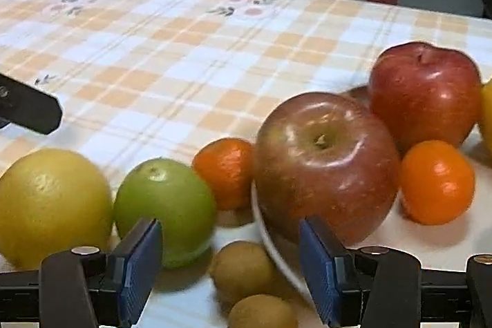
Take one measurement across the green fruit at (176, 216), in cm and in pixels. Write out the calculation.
Physical span ~ 4.5 cm
Edges: (123, 180), (211, 240)
Span in pixels = sqrt((211 - 123)**2 + (240 - 180)**2) = 107 px
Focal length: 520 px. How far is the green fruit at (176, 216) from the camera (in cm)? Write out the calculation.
Depth = focal length * physical span / span in pixels = 520 * 4.5 / 107 = 21.9 cm
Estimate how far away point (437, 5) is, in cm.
152.3
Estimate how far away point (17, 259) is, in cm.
19.8
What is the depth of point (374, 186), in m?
0.190
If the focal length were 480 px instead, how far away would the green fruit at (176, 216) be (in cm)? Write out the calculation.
Depth = focal length * physical span / span in pixels = 480 * 4.5 / 107 = 20.2 cm
